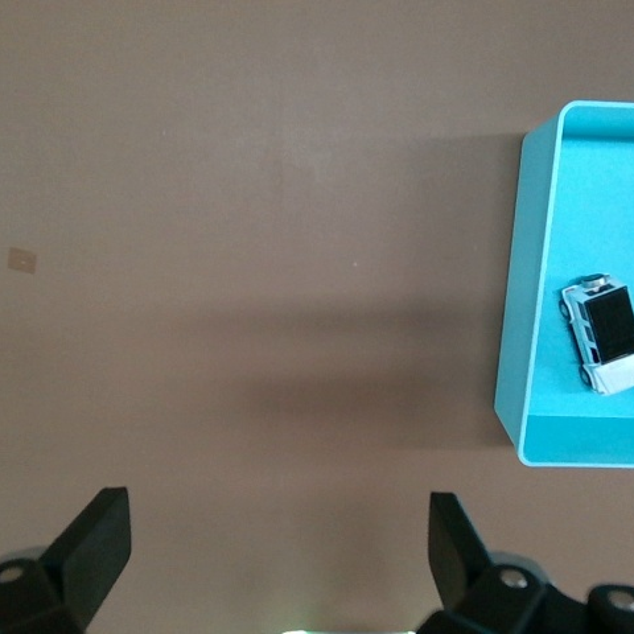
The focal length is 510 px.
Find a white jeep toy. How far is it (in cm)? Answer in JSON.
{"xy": [602, 334], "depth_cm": 49.6}
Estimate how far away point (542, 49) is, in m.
0.489
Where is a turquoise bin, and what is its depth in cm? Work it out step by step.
Position in the image: (523, 318)
Edge pixels: (614, 466), (624, 103)
Apparent span = √((624 - 614)² + (466 - 103)²) = 363 px
True span ≈ 32.2 cm
Distance = focal length × true span / apparent span = 510 × 32.2 / 363 = 45.2 cm
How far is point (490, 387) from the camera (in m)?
0.562
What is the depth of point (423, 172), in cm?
51.5
